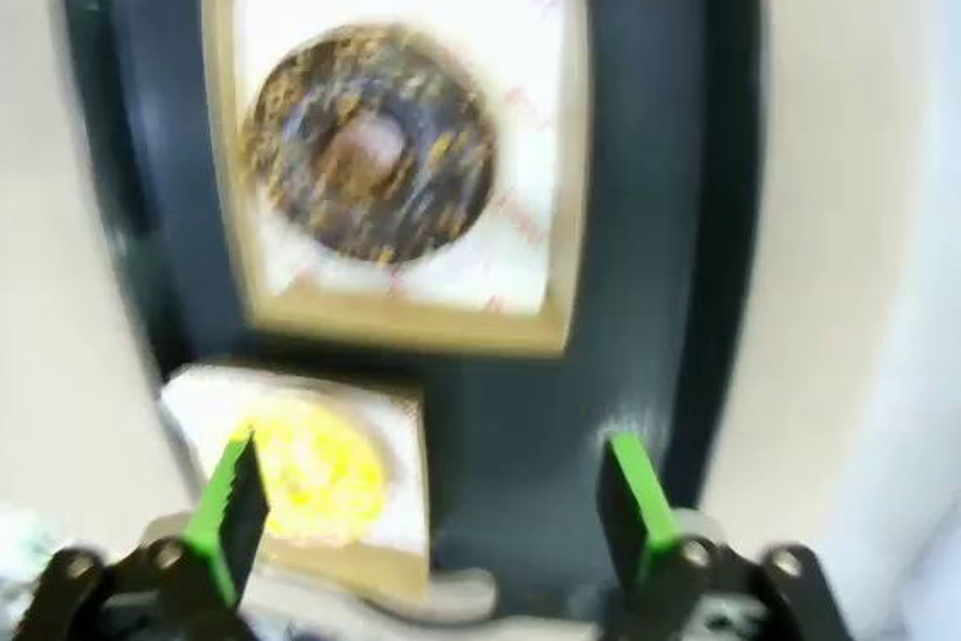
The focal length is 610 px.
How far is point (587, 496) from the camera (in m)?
0.302
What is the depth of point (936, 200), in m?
0.193
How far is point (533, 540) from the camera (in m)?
0.327
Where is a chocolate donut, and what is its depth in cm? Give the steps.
Pixel: (370, 167)
Edges: (272, 73), (479, 217)
Size in the image = √((479 - 272)² + (217 - 73)²) = 252 px
Actual size ≈ 9.2 cm
Depth = focal length × actual size / size in the image = 610 × 9.2 / 252 = 22.3 cm
